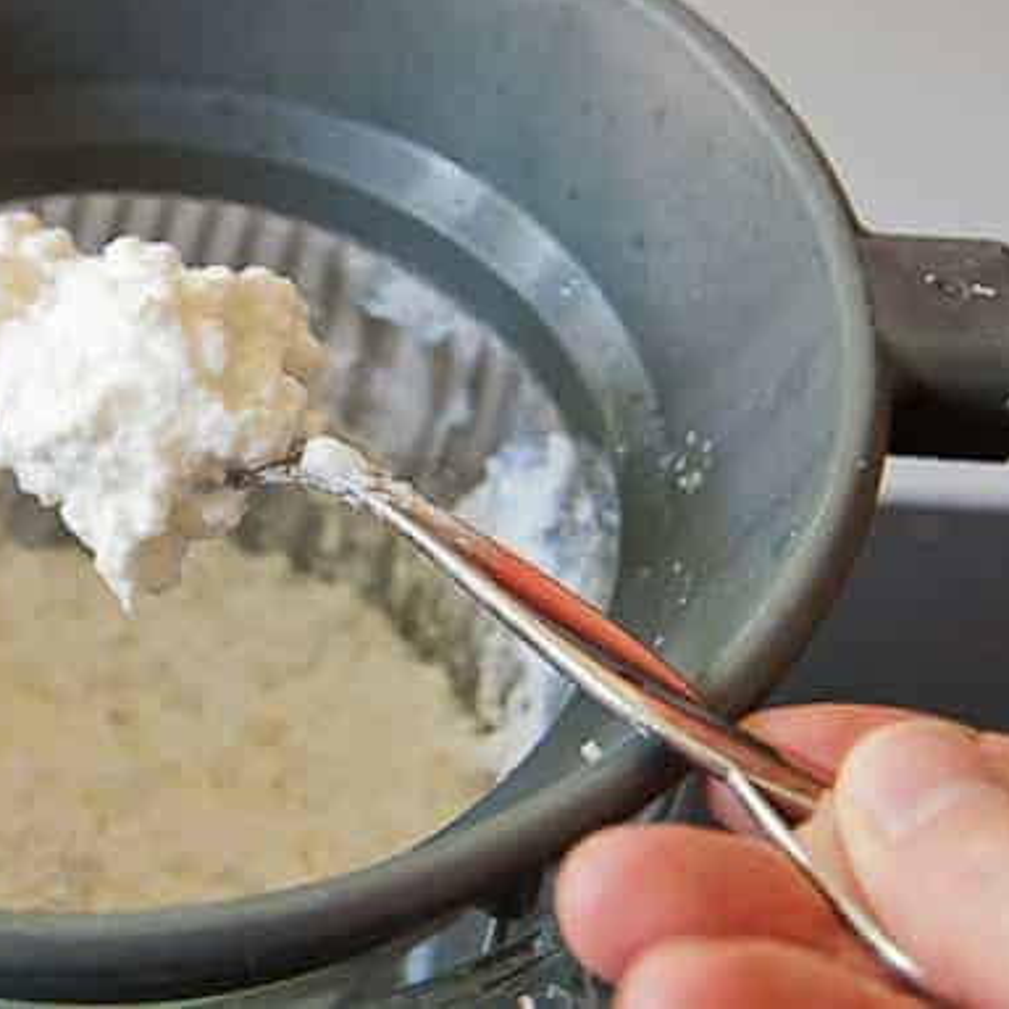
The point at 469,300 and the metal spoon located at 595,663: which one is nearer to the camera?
metal spoon located at 595,663
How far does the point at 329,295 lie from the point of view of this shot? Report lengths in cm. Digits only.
45.4
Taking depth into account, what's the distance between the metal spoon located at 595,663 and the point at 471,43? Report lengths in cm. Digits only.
11.3
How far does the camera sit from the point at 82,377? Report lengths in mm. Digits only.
373
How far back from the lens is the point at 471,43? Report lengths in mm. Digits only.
425
